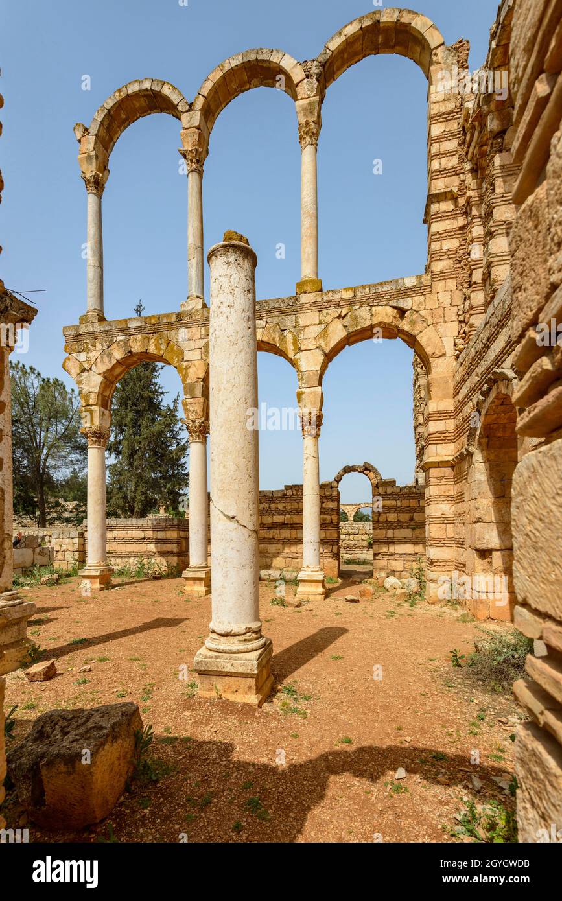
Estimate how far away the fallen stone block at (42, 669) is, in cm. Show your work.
Opposite edges: (25, 677), (56, 668)
Actual size ~ 38.8 cm
Size in the image = sqrt((56 - 25)**2 + (677 - 668)**2) = 32 px
Focal length ~ 430 px
Distance = focal length * actual size / size in the image = 430 * 38.8 / 32 = 521.4 cm
